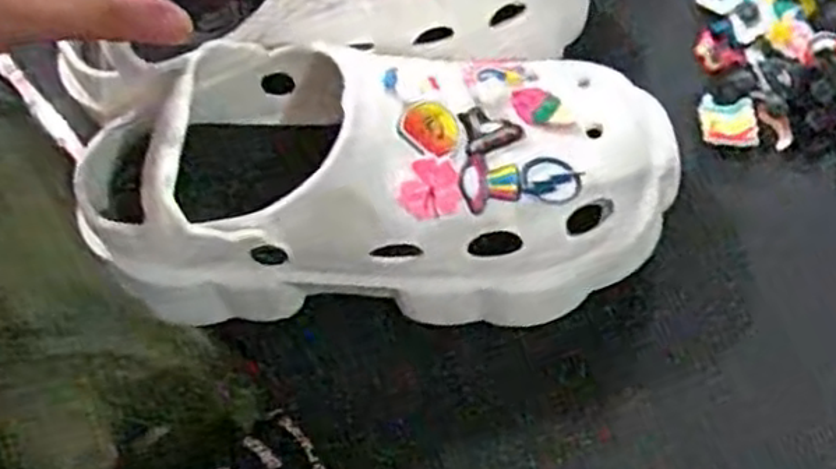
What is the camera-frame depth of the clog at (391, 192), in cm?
41.0
